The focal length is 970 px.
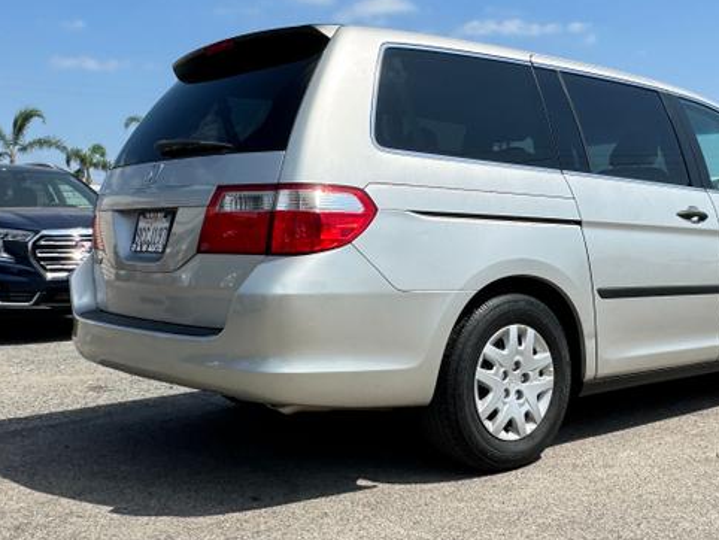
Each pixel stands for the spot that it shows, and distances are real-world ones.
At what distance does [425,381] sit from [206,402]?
2375 millimetres

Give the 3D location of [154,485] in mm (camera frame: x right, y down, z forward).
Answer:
(-801, 848, 4005)

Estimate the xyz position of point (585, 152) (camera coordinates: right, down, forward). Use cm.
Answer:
(104, -54, 440)

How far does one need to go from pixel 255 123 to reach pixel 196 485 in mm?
1448

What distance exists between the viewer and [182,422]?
5196mm

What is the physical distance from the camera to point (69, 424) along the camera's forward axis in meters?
5.24

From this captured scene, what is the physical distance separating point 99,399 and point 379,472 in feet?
8.06

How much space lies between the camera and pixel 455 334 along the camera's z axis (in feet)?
12.4

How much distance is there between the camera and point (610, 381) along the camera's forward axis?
14.4 feet

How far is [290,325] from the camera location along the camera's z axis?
136 inches

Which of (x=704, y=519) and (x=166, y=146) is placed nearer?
(x=704, y=519)

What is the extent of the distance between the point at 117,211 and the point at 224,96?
0.74 meters

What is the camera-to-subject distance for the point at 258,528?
11.2 ft

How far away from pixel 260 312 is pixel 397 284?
0.51 metres

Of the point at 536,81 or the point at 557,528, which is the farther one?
the point at 536,81

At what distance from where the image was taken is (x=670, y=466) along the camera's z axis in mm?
4039

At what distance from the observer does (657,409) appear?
5295mm

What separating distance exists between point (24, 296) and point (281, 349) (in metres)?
5.50

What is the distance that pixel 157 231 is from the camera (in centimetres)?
403

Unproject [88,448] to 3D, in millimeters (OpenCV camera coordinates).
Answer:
(-1235, 816, 4690)

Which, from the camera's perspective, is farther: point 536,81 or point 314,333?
point 536,81
